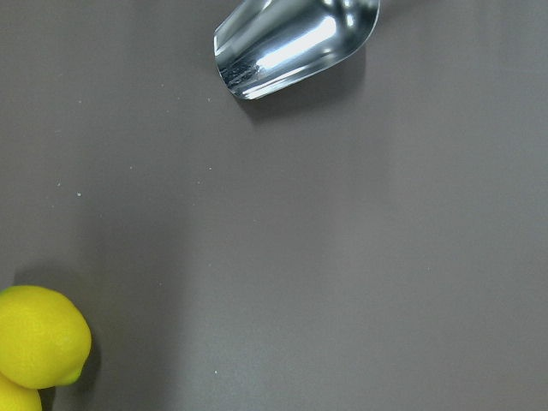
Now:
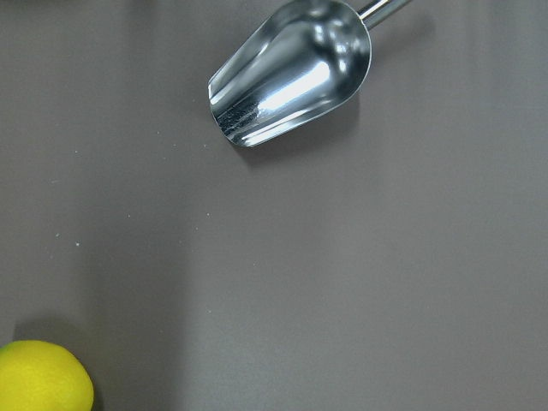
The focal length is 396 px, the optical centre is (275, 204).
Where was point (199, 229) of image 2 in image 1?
[200, 183]
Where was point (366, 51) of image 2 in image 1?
[374, 6]
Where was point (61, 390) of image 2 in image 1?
[58, 332]
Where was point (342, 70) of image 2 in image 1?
[350, 25]
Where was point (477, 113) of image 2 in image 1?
[484, 76]
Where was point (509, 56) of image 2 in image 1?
[519, 19]
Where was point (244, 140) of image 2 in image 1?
[247, 94]
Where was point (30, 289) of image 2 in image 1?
[31, 238]
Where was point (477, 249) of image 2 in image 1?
[479, 213]
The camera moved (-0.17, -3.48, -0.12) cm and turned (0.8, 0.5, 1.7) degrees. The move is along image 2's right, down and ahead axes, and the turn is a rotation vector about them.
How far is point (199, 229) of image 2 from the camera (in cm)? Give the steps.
Same point in image 1: (200, 183)
Lens distortion: small
Corrected for the turn = (200, 183) rotated by (-0.8, -0.5, -1.7) degrees = (196, 191)
Parallax in y = 191 - 229 = -38 px
Pixels from centre = 191 - 204 = -13 px
Depth = (focal length * move down - pixels from centre * move ahead) / parallax = (396 * (-3.48) - (-13) * (-0.12)) / (-38) = (-1378.08 - 1.56) / (-38) = -1379.64 / (-38) = 36.3 cm
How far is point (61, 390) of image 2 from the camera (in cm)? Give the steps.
Same point in image 1: (58, 332)
Lens distortion: small
Corrected for the turn = (58, 332) rotated by (-0.8, -0.5, -1.7) degrees = (56, 345)
Parallax in y = 345 - 390 = -45 px
Pixels from centre = 345 - 204 = 141 px
Depth = (focal length * move down - pixels from centre * move ahead) / parallax = (396 * (-3.48) - 141 * (-0.12)) / (-45) = (-1378.08 - (-16.92)) / (-45) = -1361.16 / (-45) = 30.2 cm
